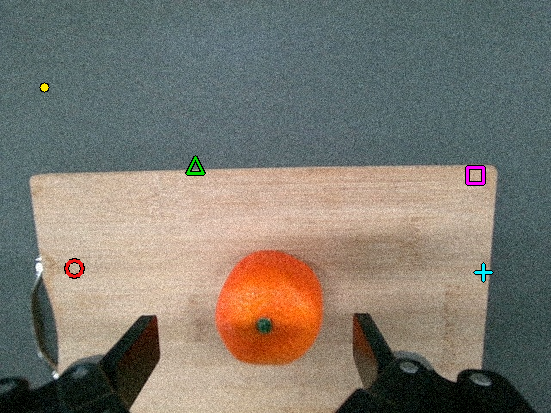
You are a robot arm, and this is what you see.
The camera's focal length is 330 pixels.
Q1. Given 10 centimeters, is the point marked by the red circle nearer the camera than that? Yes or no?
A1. No

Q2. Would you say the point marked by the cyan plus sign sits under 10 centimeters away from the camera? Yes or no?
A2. No

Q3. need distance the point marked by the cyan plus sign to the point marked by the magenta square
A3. Around 7.0 centimeters

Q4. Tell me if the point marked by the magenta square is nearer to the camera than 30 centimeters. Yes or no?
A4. Yes

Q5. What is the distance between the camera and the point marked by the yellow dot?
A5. Around 24.3 centimeters

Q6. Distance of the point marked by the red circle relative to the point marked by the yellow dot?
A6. Around 13.6 centimeters

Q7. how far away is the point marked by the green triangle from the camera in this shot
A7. Around 24.8 centimeters

